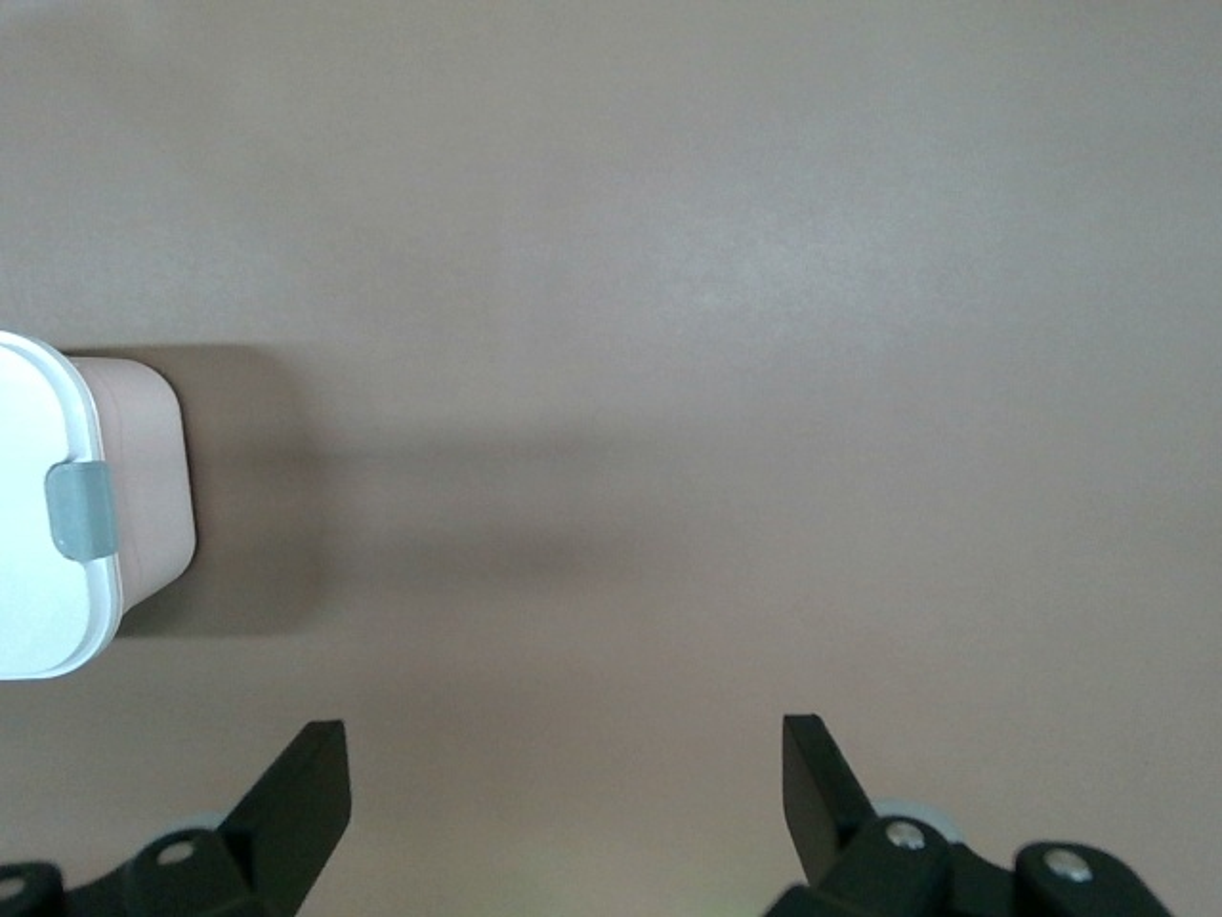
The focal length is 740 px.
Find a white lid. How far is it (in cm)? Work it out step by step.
Location: (62, 593)
Opposite edges: (61, 356), (61, 673)
Span in pixels = 673 - 356 = 317 px
Physical span ~ 22.0 cm
Distance from the camera = focal length * physical span / span in pixels = 740 * 22.0 / 317 = 51.4 cm
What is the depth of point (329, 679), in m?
0.660
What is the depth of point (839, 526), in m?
0.607
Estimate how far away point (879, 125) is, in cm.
55.4
